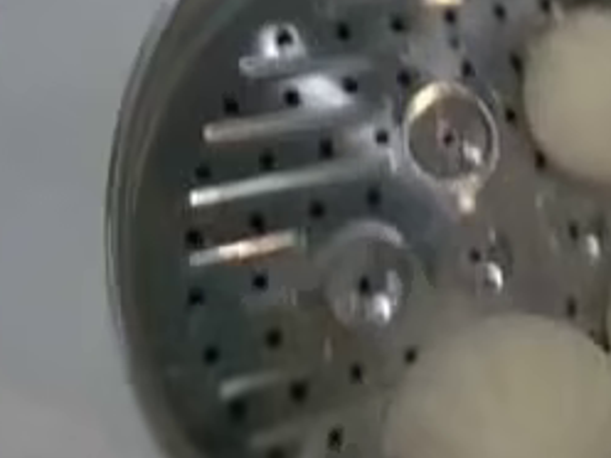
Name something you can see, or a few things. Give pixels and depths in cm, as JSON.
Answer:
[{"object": "tray", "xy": [331, 252], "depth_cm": 34.1}]

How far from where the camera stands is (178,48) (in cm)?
32.3

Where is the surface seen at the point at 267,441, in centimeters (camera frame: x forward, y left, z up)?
(32.9, 1.5, -8.5)

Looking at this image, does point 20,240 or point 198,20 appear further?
point 20,240

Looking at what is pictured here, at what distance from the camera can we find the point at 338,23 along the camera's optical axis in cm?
35.2

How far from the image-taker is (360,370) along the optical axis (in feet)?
1.111

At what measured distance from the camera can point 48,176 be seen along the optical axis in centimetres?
47.2

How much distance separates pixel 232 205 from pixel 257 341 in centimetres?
5.4

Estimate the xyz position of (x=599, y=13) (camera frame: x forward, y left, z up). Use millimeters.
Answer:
(343, -127, 94)

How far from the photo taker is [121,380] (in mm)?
466

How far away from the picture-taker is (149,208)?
32.6 cm

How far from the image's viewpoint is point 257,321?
1.090 ft

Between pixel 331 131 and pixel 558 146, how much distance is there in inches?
3.88

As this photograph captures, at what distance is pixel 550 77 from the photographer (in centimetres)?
34.3

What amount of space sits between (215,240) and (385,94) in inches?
3.72

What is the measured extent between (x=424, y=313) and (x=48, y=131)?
0.791 feet

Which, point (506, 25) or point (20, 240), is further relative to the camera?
point (20, 240)

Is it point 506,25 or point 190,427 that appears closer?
point 190,427
